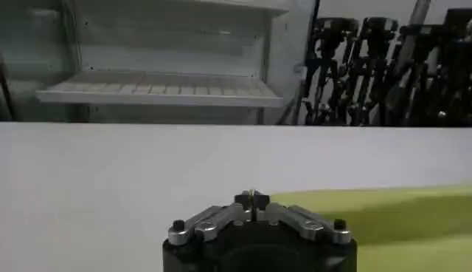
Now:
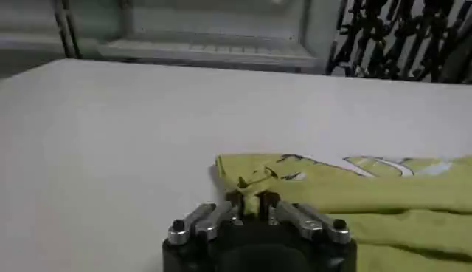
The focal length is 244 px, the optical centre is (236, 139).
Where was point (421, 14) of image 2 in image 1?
[366, 55]
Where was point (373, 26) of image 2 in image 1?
[329, 66]
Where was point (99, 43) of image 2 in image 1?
[39, 89]
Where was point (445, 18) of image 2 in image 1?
[385, 58]
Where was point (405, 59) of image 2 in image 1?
[357, 94]
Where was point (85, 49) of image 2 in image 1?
[20, 96]
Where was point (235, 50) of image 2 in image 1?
[199, 91]
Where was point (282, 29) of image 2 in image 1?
[242, 67]
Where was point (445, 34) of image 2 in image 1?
[385, 71]
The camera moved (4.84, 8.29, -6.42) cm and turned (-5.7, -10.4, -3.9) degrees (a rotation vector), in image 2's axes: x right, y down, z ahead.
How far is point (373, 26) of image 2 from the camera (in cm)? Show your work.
Same point in image 1: (329, 66)
Lens distortion: small
Corrected for the turn = (329, 66) rotated by (5.7, 10.4, 3.9) degrees = (395, 39)
Shift in x = 395 - 373 = 22 px
Pixels from centre = 395 - 236 = 159 px
Depth = (focal length * move right - pixels from centre * move ahead) / shift = (244 * 4.84 - 159 * (-6.42)) / 22 = (1180.96 - (-1020.78)) / 22 = 2201.74 / 22 = 100.1 cm
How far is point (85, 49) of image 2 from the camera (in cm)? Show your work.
Same point in image 1: (20, 96)
Lens distortion: small
Corrected for the turn = (20, 96) rotated by (5.7, 10.4, 3.9) degrees = (89, 66)
Shift in y = 66 - 49 = 17 px
Pixels from centre = 66 - 139 = -73 px
Depth = (focal length * move down - pixels from centre * move ahead) / shift = (244 * 8.29 - (-73) * (-6.42)) / 17 = (2022.76 - 468.66) / 17 = 1554.1 / 17 = 91.4 cm
